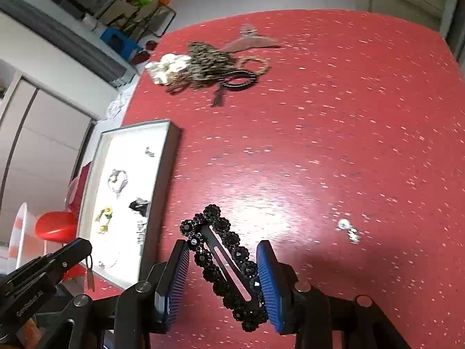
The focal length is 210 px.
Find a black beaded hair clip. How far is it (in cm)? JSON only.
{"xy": [249, 312], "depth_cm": 11.3}
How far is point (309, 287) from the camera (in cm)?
7.5
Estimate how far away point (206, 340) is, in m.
0.26
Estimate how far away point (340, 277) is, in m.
0.22
